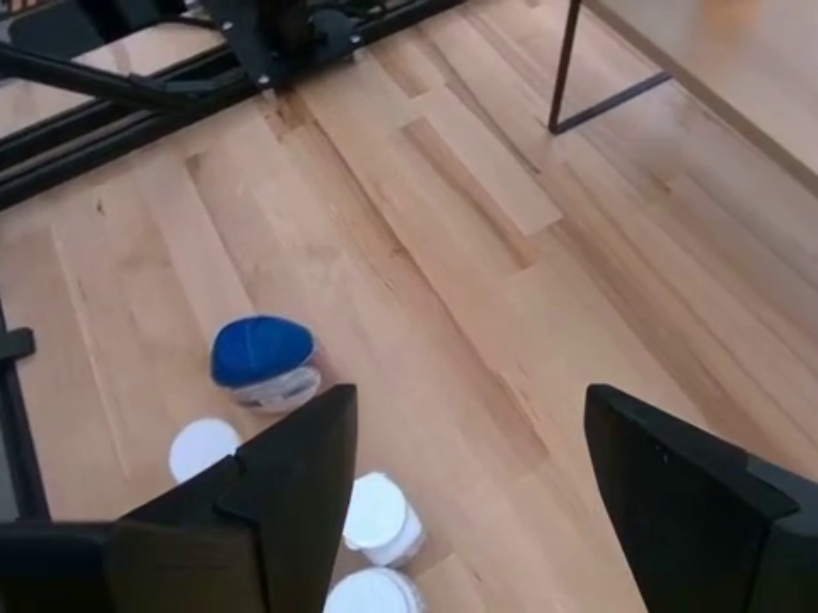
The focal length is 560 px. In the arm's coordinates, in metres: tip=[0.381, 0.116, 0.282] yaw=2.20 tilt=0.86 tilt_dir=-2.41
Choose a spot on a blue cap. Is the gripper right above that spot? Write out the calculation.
Blue cap: at (261, 343)
Spot straight below the gripper: (491, 548)
Error right in the image ≈ -0.139 m
Error up in the image ≈ 0.112 m
Image right, in the arm's axes = (cos(yaw), sin(yaw)) = (cos(2.20), sin(2.20)) = (-0.589, 0.808)
Image up, in the arm's axes = (-sin(yaw), cos(yaw)) = (-0.808, -0.589)
Move = error right * image right + error up * image up = -0.139 * (-0.589, 0.808) + 0.112 * (-0.808, -0.589) = (-0.009, -0.178) m
Goal = tip + move = (0.381, 0.116) + (-0.009, -0.178) = (0.372, -0.062) m
Length of the move = sqrt((-0.009)^2 + (-0.178)^2) = 0.178 m
Lined up (within 0.02 m)? 0.178 >= 0.02, so no
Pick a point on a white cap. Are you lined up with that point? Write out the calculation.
White cap: at (208, 441)
Spot straight below the gripper: (491, 548)
Error right in the image ≈ -0.175 m
Error up in the image ≈ 0.057 m
Image right, in the arm's axes = (cos(yaw), sin(yaw)) = (cos(2.20), sin(2.20)) = (-0.589, 0.808)
Image up, in the arm's axes = (-sin(yaw), cos(yaw)) = (-0.808, -0.589)
Move = error right * image right + error up * image up = -0.175 * (-0.589, 0.808) + 0.057 * (-0.808, -0.589) = (0.057, -0.175) m
Goal = tip + move = (0.381, 0.116) + (0.057, -0.175) = (0.438, -0.059) m
Length of the move = sqrt(0.057^2 + (-0.175)^2) = 0.184 m
Lined up (within 0.02 m)? 0.184 >= 0.02, so no
